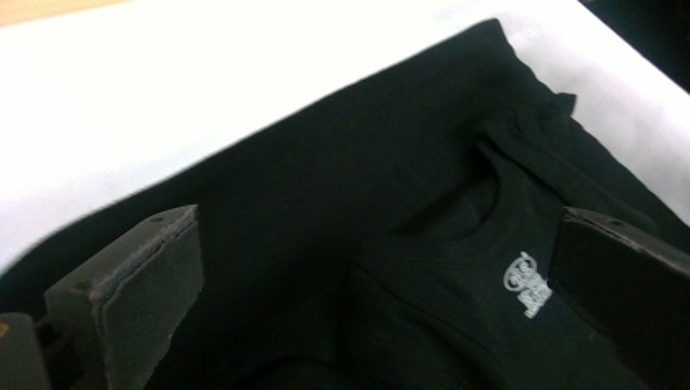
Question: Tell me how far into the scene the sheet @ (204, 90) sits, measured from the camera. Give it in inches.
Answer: 7.6in.

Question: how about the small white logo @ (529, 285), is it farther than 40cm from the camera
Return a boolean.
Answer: False

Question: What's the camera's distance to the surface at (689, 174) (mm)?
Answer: 329mm.

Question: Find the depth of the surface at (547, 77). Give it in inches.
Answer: 12.8in.

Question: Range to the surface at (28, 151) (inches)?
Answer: 5.8in.

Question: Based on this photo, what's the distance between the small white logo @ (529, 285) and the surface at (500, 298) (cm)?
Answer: 2.6cm.

